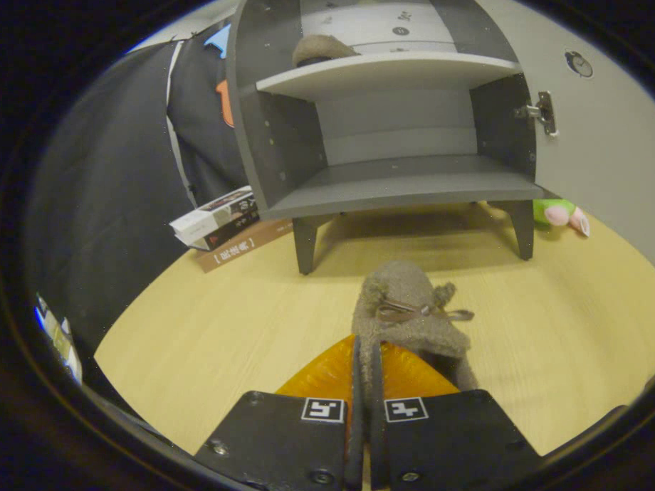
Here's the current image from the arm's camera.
Input: How far apart are the spot at pixel x=307, y=167 and the grey shoe cabinet at x=398, y=190 in real space, point to point? Roughly is fine.
Output: Around 22 cm.
Input: How far into the scene is the spot at pixel x=191, y=183, counting from the camera? Roughly is fine.
Output: Around 87 cm.
Input: Next: depth of the spot at pixel x=181, y=169 minus depth of the grey shoe cabinet at x=398, y=190. Roughly is fine.
Output: Around 56 cm.
Input: Could you estimate how far the spot at pixel x=290, y=232 is from the camera? Roughly is fine.
Output: Around 54 cm.
Input: If you stretched a string from the spot at pixel x=352, y=154 straight to the spot at pixel x=181, y=169, how long would it be? Roughly is fine.
Output: Around 80 cm.
Input: Between the spot at pixel x=520, y=238 and the spot at pixel x=290, y=232, what's the distance? Roughly is fine.
Output: Around 47 cm.
